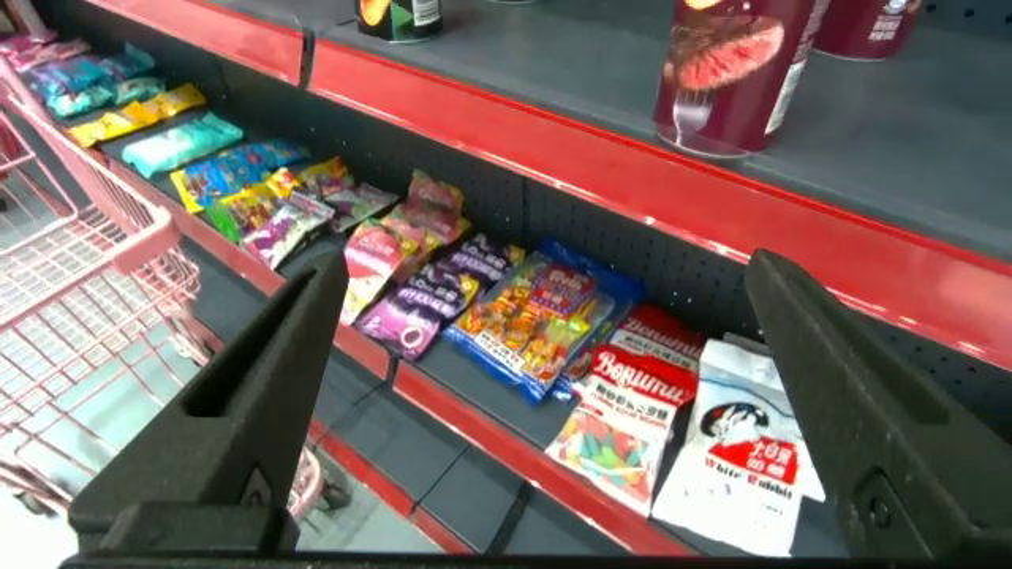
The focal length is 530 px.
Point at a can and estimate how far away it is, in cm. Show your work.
Location: (743, 40)
Opposite edges: (666, 58), (796, 84)
Span in the image = sqrt((796 - 666)^2 + (84 - 58)^2) = 133 px
Actual span: about 6.1 cm
Depth = focal length * actual span / span in the image = 530 * 6.1 / 133 = 24.3 cm
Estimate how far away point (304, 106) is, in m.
1.040
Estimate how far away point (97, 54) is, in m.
1.385
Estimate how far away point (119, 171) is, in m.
1.071
